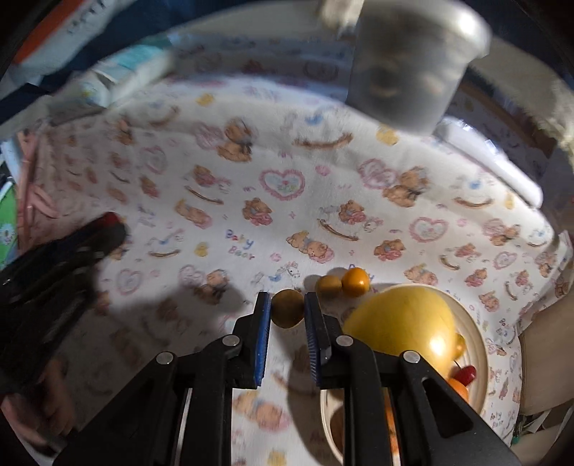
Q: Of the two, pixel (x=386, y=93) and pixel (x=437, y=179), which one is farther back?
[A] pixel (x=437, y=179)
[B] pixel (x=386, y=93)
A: A
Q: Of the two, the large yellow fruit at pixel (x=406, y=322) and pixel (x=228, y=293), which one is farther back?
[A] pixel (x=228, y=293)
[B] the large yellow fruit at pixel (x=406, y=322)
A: A
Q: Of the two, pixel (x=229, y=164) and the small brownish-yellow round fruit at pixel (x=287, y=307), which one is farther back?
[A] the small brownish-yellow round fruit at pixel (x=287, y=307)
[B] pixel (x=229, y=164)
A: B
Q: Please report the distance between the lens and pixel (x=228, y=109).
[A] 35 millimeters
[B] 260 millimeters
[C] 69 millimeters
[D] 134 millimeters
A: D
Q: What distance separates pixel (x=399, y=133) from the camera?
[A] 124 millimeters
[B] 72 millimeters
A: A
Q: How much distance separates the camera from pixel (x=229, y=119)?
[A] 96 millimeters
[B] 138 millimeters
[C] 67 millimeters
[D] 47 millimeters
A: B
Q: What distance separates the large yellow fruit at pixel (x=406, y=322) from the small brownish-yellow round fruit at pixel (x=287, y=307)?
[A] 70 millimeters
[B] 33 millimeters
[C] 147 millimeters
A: A
